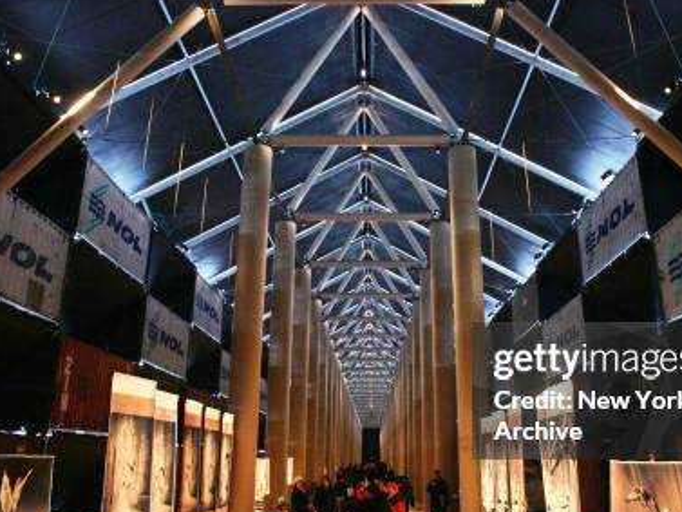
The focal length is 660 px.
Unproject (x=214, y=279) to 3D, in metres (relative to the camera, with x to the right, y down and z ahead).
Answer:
(-6.66, 1.26, 35.10)

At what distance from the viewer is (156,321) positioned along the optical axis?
2668 centimetres

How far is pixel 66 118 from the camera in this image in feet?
43.1

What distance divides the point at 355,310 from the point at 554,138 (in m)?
36.9

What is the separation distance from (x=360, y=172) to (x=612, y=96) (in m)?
20.8

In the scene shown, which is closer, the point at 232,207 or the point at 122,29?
the point at 122,29

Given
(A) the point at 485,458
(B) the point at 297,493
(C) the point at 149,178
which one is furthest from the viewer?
(C) the point at 149,178

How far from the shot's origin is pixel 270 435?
2689 centimetres

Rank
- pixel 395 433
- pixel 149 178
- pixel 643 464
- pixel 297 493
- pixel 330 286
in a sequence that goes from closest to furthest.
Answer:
pixel 643 464 < pixel 297 493 < pixel 149 178 < pixel 330 286 < pixel 395 433

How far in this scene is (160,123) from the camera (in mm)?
21707

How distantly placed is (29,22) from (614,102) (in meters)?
13.7

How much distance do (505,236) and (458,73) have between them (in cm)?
1074

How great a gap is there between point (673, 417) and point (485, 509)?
6.81m

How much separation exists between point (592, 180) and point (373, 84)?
9.40 m

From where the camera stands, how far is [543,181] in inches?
979

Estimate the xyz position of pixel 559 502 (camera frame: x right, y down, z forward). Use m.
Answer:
(3.49, 3.92, 10.24)

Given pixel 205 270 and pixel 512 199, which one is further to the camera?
pixel 205 270

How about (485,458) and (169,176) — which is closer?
(485,458)

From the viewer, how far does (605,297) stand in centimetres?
2367

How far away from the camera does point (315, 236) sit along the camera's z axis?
126 ft

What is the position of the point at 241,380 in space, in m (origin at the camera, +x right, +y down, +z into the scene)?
(-2.84, 3.60, 18.99)

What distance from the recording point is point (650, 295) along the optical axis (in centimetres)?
2269

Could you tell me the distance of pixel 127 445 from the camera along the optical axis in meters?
9.27
